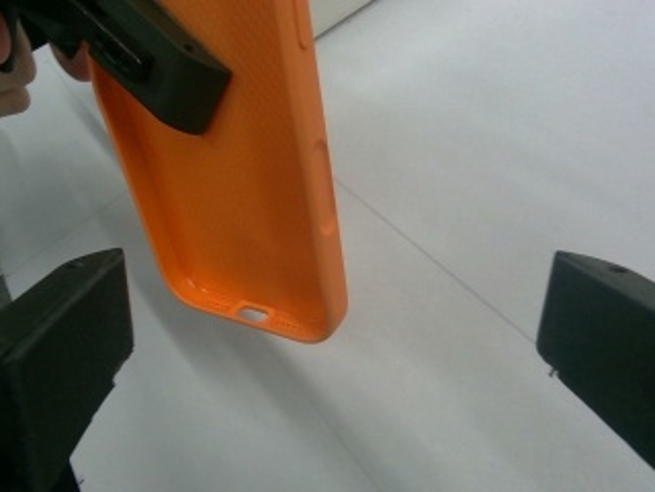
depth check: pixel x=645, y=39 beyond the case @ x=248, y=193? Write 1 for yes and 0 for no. 1
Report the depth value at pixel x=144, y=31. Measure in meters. 0.110 m
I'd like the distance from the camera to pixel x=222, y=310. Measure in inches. 6.8 in
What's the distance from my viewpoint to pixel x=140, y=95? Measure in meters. 0.121 m
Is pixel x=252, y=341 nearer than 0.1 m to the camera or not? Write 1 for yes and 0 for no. 0
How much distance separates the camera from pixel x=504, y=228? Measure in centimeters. 23.5 cm
